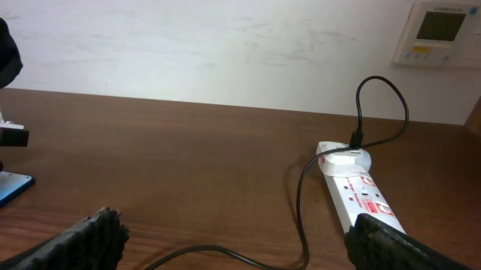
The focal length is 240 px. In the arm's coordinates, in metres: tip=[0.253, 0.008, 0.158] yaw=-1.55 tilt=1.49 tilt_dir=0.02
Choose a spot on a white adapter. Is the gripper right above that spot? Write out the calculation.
White adapter: at (356, 195)
Going straight down, the gripper lands: below the picture
Error right in the picture ≈ 0.166 m
Error up in the picture ≈ 0.179 m
Picture right, in the arm's axes = (cos(yaw), sin(yaw)) = (cos(-1.55), sin(-1.55)) = (0.021, -1.000)
Picture up, in the arm's axes = (-sin(yaw), cos(yaw)) = (1.000, 0.021)
Move = error right * picture right + error up * picture up = 0.166 * (0.021, -1.000) + 0.179 * (1.000, 0.021) = (0.182, -0.162) m
New position = tip + move = (0.253, 0.008) + (0.182, -0.162) = (0.435, -0.154) m
Length of the move = sqrt(0.182^2 + (-0.162)^2) = 0.244 m
Lined up (within 0.02 m)? 0.244 >= 0.02, so no
